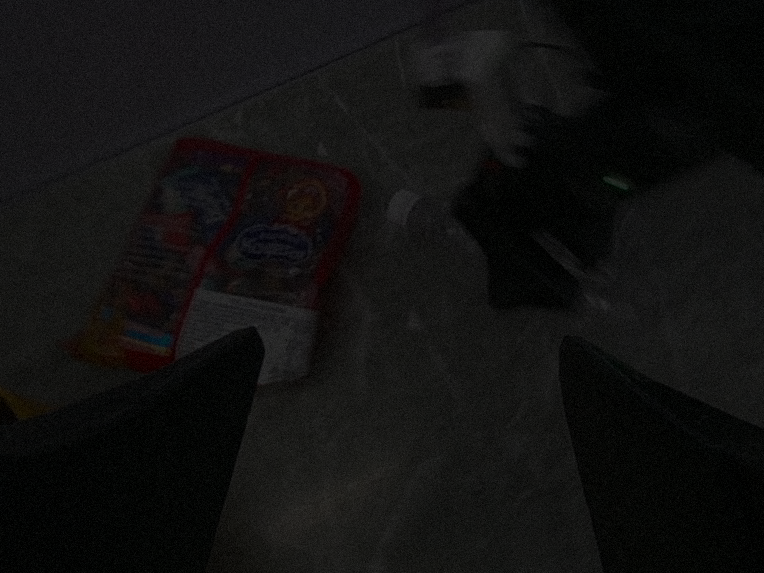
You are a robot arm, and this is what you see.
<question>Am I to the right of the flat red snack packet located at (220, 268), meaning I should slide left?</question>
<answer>yes</answer>
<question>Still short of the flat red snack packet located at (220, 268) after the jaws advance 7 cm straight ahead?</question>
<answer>yes</answer>
